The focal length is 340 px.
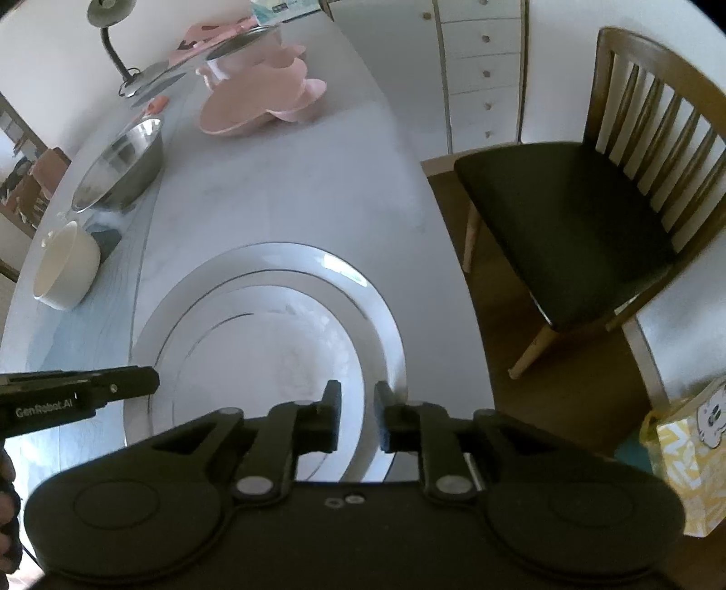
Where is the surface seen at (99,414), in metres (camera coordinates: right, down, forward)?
(-0.252, 0.104, 0.249)

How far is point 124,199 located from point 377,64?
80.6 cm

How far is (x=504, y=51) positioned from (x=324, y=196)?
101.6cm

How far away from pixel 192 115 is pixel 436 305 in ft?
1.74

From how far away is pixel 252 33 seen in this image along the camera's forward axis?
434mm

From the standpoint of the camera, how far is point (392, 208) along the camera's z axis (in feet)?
0.85

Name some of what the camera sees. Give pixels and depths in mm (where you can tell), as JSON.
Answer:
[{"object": "cream bowl", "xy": [68, 268], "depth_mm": 282}, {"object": "smaller plate", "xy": [272, 349], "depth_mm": 212}, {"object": "steel bowl", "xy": [118, 167], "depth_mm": 423}, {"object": "wooden chair", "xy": [566, 226], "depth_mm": 546}, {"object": "yellow bag", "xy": [689, 454]}, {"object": "desk lamp", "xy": [110, 11]}]

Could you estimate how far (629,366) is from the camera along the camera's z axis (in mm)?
786

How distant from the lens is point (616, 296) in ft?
1.53

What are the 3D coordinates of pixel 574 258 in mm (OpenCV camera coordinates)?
(392, -90, 514)

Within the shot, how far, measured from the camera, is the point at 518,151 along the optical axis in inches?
25.62

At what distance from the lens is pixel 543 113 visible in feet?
2.94

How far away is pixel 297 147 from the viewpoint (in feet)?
1.08

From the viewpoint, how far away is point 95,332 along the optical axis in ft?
0.97

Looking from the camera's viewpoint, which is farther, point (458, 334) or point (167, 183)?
point (167, 183)

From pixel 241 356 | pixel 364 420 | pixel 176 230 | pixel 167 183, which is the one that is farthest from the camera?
pixel 167 183

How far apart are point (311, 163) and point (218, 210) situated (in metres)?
0.11

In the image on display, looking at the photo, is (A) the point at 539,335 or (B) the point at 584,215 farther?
(A) the point at 539,335
